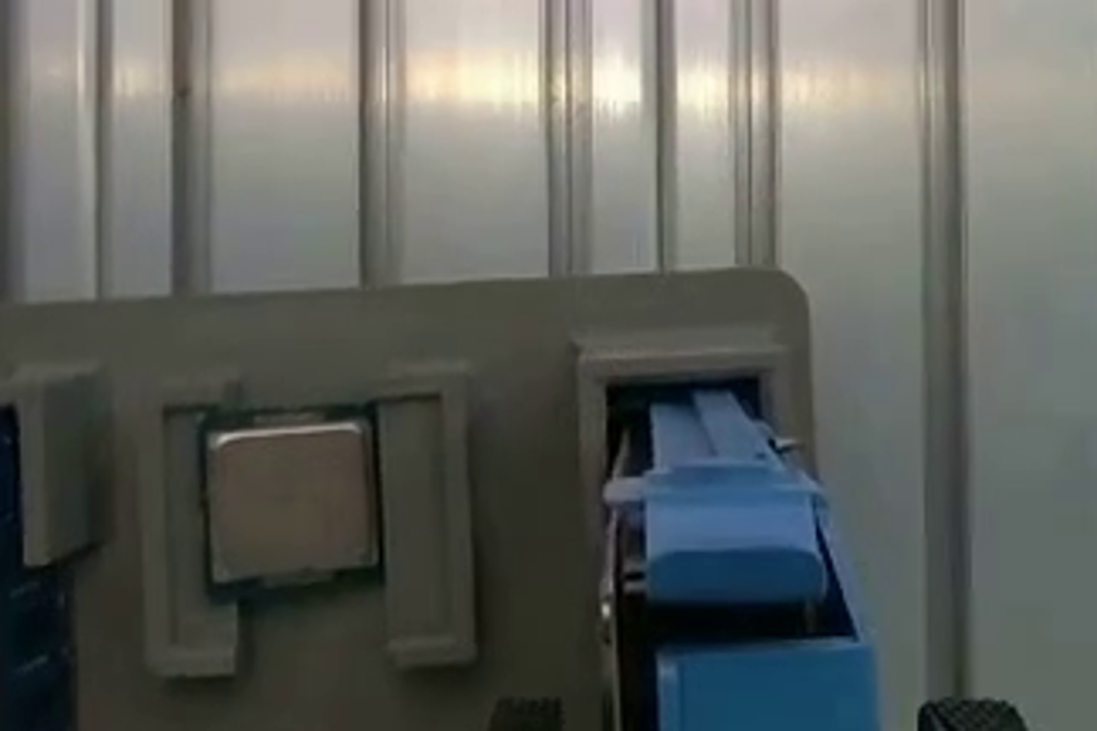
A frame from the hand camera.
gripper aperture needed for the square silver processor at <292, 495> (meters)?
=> about 0.032 m
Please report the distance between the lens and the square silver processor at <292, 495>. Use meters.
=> about 0.266 m
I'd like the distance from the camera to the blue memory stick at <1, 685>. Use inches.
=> about 9.8 in
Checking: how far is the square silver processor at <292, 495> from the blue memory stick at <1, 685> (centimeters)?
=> about 6.2 cm
